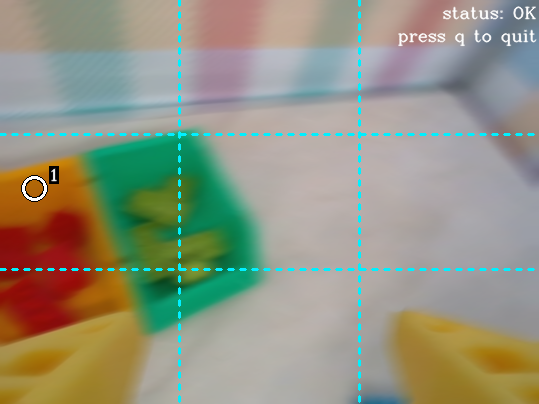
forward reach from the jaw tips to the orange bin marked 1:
219 mm
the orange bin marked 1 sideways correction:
left 220 mm
